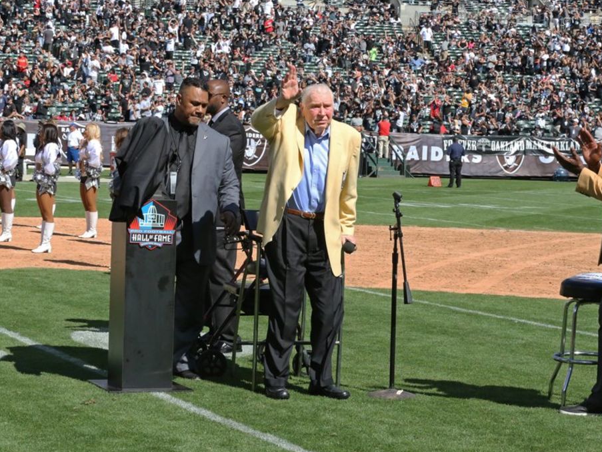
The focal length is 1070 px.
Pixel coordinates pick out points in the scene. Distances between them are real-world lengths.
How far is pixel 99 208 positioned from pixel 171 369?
17959 mm

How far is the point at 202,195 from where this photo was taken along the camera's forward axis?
760cm

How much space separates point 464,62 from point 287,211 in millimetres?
47876

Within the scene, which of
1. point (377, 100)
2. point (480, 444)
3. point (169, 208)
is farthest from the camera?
point (377, 100)

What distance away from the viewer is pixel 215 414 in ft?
21.8

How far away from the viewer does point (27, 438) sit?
586cm

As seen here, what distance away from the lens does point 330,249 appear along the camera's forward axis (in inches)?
282

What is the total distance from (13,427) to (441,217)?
19254 mm

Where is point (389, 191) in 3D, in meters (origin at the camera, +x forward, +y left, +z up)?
(31.96, -2.66, 1.02)

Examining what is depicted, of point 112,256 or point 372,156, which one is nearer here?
point 112,256

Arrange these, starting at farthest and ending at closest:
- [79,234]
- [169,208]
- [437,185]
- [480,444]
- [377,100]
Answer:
[377,100], [437,185], [79,234], [169,208], [480,444]

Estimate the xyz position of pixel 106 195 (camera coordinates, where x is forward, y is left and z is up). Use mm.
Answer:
(28153, 5116, 789)

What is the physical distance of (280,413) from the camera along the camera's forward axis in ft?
22.1

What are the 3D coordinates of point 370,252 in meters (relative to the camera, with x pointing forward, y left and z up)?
(17.70, -1.15, -0.44)

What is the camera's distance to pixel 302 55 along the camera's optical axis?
169ft

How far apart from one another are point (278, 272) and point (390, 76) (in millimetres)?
44044

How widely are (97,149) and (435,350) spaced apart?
32.4 ft

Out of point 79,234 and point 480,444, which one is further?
point 79,234

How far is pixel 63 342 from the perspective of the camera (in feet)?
30.2

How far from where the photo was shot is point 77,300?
1178 centimetres

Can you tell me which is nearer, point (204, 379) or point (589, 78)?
point (204, 379)

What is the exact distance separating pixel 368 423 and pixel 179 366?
1.95m

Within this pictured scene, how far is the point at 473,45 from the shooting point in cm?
5606
